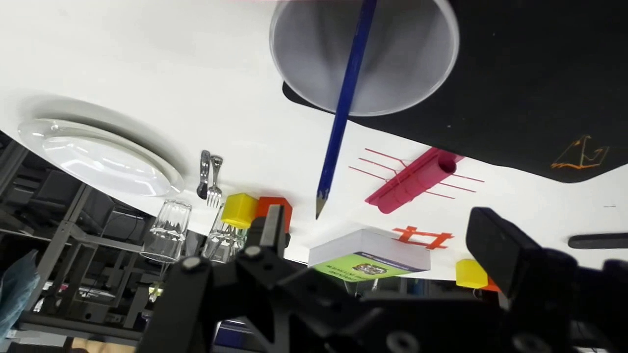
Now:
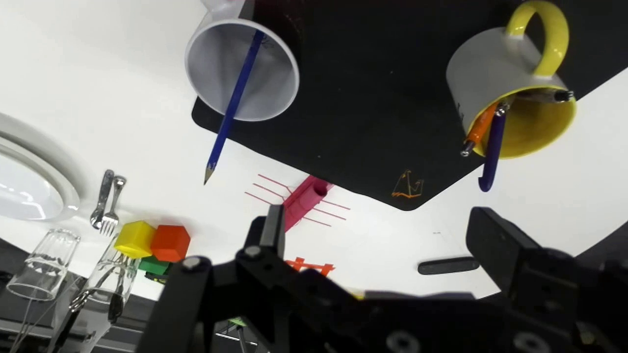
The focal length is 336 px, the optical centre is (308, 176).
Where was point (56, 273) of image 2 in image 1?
[177, 239]
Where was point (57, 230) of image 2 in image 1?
[171, 200]
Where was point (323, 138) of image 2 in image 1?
[458, 103]
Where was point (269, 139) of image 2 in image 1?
hidden
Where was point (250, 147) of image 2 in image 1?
[357, 121]
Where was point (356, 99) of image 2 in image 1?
[521, 45]
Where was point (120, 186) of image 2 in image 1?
[218, 164]
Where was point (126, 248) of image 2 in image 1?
[232, 221]
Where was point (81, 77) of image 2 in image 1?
[157, 60]
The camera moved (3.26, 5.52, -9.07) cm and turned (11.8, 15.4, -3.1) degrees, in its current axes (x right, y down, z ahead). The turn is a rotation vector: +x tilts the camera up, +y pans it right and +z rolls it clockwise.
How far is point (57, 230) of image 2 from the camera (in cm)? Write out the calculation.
In image 1: (171, 200)
Lens distortion: small
Without the rotation = (171, 200) rotated by (-11.8, -15.4, 3.1) degrees = (37, 271)
Shift in y = 271 - 230 = 41 px
Pixels from centre = 271 - 176 = 95 px
Depth = (focal length · move down - pixels from centre · move ahead) / shift = (336 · 5.52 - 95 · (-9.07)) / 41 = (1854.72 - (-861.65)) / 41 = 2716.37 / 41 = 66.3 cm
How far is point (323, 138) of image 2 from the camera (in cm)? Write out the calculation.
In image 1: (458, 103)
Lens distortion: small
Without the rotation = (458, 103) rotated by (-11.8, -15.4, 3.1) degrees = (359, 182)
Shift in y = 182 - 138 = 44 px
Pixels from centre = 182 - 176 = 6 px
Depth = (focal length · move down - pixels from centre · move ahead) / shift = (336 · 5.52 - 6 · (-9.07)) / 44 = (1854.72 - (-54.42)) / 44 = 1909.14 / 44 = 43.4 cm
